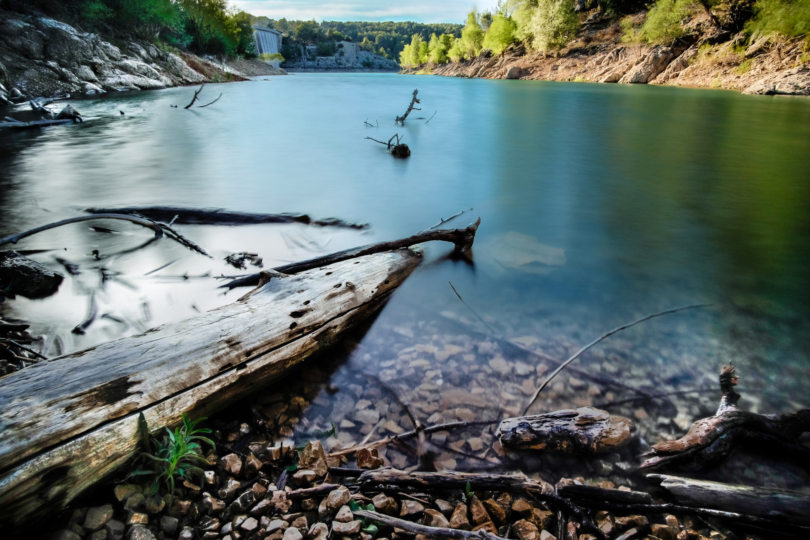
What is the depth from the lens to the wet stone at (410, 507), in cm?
175.6
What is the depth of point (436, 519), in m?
1.709
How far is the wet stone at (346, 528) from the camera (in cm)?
163.7
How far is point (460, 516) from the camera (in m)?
1.716
